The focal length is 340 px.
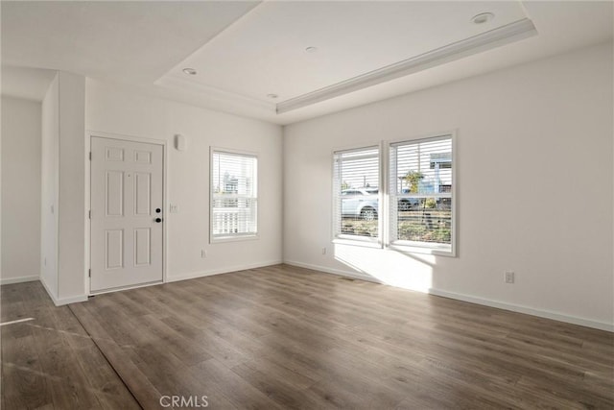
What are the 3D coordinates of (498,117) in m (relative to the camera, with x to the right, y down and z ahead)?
(2.22, -1.01, 3.90)

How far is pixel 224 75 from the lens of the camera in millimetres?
4305

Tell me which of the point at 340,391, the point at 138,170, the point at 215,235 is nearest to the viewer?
the point at 340,391

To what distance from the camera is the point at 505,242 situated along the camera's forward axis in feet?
12.6

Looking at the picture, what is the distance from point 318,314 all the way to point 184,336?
4.51 feet

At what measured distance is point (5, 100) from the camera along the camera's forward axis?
16.2 ft

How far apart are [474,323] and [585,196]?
5.46ft

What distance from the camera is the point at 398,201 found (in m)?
4.91

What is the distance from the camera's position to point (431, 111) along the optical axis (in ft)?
14.7

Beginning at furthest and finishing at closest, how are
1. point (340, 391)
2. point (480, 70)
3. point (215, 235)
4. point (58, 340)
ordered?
point (215, 235) → point (480, 70) → point (58, 340) → point (340, 391)

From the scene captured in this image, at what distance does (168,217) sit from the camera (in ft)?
16.7

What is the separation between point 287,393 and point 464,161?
338cm

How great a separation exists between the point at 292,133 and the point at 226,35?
3283mm

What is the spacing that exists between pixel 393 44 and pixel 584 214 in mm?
2550

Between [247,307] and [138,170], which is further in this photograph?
[138,170]

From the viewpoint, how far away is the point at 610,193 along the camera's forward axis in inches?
126

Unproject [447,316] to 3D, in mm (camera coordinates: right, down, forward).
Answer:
(1504, 1191, 3596)

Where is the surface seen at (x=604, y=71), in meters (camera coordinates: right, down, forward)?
(2.87, -1.29, 3.24)

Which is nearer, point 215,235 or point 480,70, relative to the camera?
point 480,70

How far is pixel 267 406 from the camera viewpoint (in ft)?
6.63

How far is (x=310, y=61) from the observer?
3.87 meters

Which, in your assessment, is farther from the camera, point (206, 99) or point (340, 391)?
point (206, 99)

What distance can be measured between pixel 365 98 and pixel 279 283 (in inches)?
119
